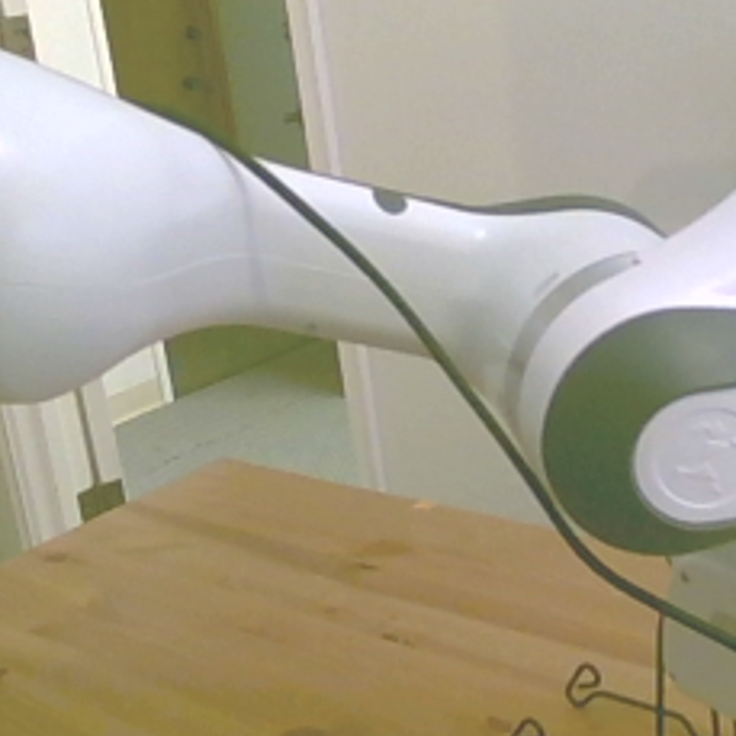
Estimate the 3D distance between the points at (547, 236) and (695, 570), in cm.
16.1
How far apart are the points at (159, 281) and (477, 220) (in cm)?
16.4
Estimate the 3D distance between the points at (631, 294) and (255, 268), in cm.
13.9
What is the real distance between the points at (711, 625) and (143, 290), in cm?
30.0
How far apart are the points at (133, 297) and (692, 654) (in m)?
0.313
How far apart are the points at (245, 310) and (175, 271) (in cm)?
7.8
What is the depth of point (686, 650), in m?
0.557
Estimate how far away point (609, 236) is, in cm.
47.6
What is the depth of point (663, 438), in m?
0.394
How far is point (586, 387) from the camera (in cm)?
40.0
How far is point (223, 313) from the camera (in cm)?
46.1
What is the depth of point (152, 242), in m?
0.376
